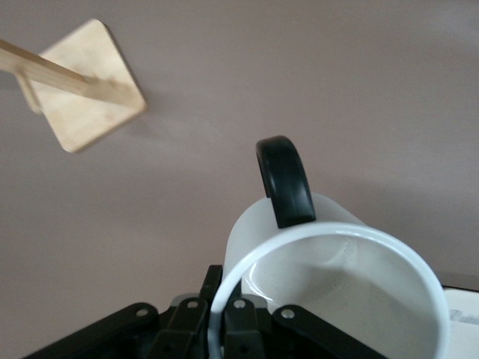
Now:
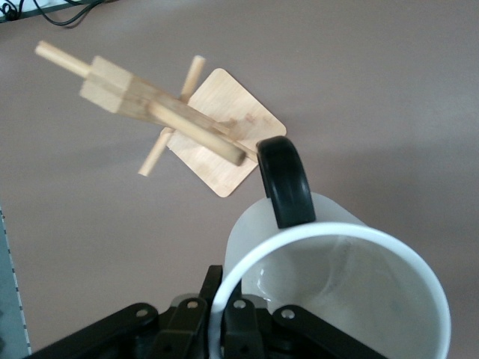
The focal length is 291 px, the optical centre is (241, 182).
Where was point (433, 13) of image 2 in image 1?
[316, 36]
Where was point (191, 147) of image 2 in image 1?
[47, 91]
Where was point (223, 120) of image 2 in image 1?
[86, 74]
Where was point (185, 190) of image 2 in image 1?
[34, 133]
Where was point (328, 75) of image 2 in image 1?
[201, 63]
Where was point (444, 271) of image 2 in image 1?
hidden
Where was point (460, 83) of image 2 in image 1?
[320, 114]
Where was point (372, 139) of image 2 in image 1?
[223, 141]
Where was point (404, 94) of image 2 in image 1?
[266, 107]
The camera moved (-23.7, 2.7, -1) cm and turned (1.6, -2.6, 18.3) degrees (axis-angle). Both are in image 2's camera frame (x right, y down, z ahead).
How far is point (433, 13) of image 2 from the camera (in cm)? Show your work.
In image 1: (316, 36)
Lens distortion: small
Without the rotation = (316, 36) rotated by (-1.6, 2.6, -18.3) degrees = (280, 27)
Disparity in x = 280 − 433 = -153 px
Pixels from centre = 280 − 241 = 39 px
Depth = (focal length × move right − pixels from centre × move ahead) / disparity = (291 × (-23.7) − 39 × (-1)) / (-153) = (-6896.7 − (-39)) / (-153) = -6857.7 / (-153) = 44.8 cm
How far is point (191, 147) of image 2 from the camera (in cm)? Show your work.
In image 1: (47, 91)
Lens distortion: small
Without the rotation = (47, 91) rotated by (-1.6, 2.6, -18.3) degrees = (50, 163)
Disparity in x = 50 − 191 = -141 px
Pixels from centre = 50 − 241 = -191 px
Depth = (focal length × move right − pixels from centre × move ahead) / disparity = (291 × (-23.7) − (-191) × (-1)) / (-141) = (-6896.7 − 191) / (-141) = -7087.7 / (-141) = 50.3 cm
